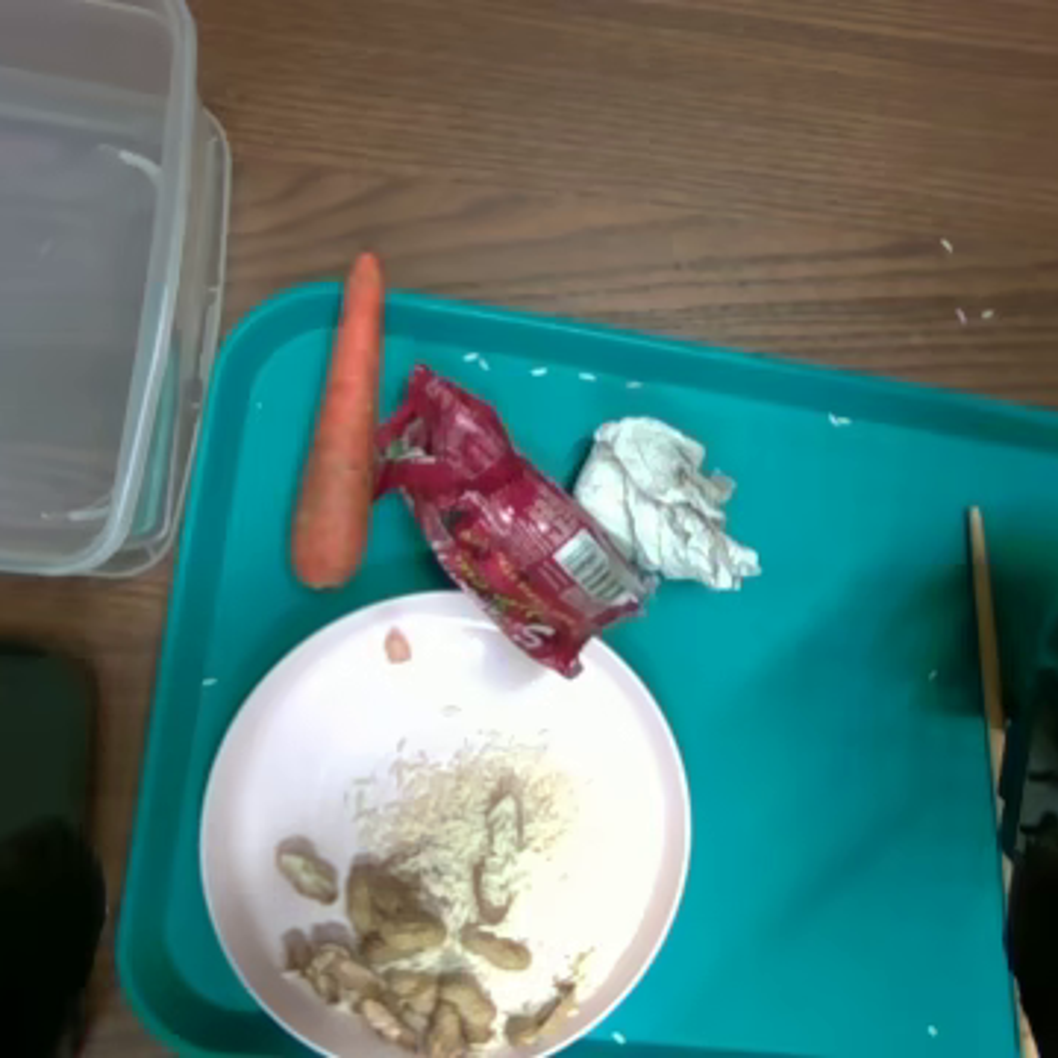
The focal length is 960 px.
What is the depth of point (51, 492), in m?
0.37
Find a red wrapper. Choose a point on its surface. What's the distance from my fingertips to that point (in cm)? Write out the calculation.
Where the fingertips would meet: at (547, 869), depth ≈ 9.5 cm
Red wrapper: at (527, 553), depth ≈ 37.2 cm
Forward = object depth - fingertip depth = 37.2 - 9.5 = 27.7 cm
Right of the fingertips ≈ -1.1 cm
Down from the fingertips ≈ -2.5 cm
Total distance = √(forward² + right² + down²) = √(27.7² + (-1.1)² + (-2.5)²) = 27.8 cm
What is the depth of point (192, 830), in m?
0.37
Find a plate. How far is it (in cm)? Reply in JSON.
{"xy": [351, 709], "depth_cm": 37.5}
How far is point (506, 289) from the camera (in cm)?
40.0
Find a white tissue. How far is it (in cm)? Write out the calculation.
Location: (650, 498)
Opposite edges: (600, 428), (735, 583)
Size in pixels = √((735 - 600)² + (583 - 428)²) = 206 px
True size ≈ 7.9 cm
Distance from the camera = focal length · true size / size in pixels = 960 · 7.9 / 206 = 36.8 cm
